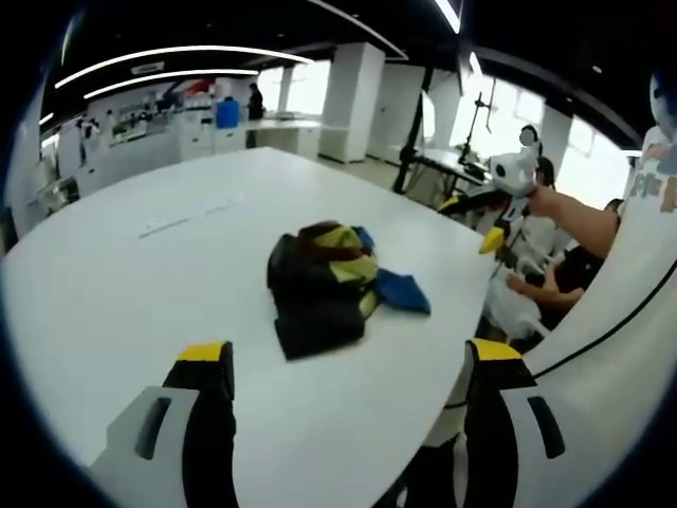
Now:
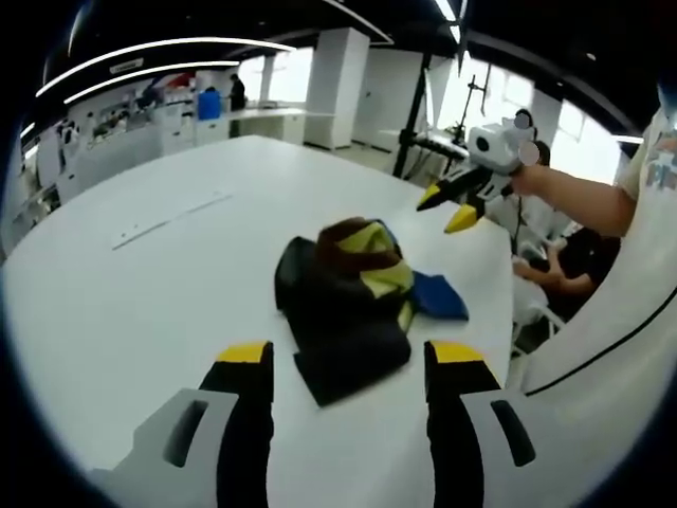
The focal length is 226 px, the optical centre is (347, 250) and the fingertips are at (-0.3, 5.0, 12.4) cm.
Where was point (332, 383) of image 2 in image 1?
[299, 343]
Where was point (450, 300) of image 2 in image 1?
[414, 295]
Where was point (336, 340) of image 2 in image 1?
[306, 311]
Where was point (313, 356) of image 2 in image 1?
[287, 321]
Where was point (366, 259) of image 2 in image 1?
[334, 252]
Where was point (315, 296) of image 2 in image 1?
[292, 276]
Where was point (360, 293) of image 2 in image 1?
[326, 277]
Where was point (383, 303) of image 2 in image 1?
[347, 288]
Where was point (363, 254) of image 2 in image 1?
[333, 248]
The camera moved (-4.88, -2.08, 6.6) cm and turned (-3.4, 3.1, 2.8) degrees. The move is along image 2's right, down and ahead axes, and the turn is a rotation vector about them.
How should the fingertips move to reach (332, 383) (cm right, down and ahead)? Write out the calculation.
In image 1: (299, 343)
Lens distortion: too large to triangulate
Estimated depth ~ 16.8 cm
Right of the camera ~ -1.2 cm
Down from the camera ~ 11.4 cm
Offset = (right, down, depth) - fingertips = (-1.2, 11.4, 16.8) - (-0.3, 5.0, 12.4) = (-0.9, 6.4, 4.4) cm
Is that point where the fingertips would close? no
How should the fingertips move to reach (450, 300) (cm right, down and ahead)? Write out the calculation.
In image 1: (414, 295)
Lens distortion: too large to triangulate
Estimated depth ~ 26.3 cm
Right of the camera ~ 13.2 cm
Down from the camera ~ 6.4 cm
Offset = (right, down, depth) - fingertips = (13.2, 6.4, 26.3) - (-0.3, 5.0, 12.4) = (13.5, 1.4, 13.9) cm
Is that point where the fingertips would close? no
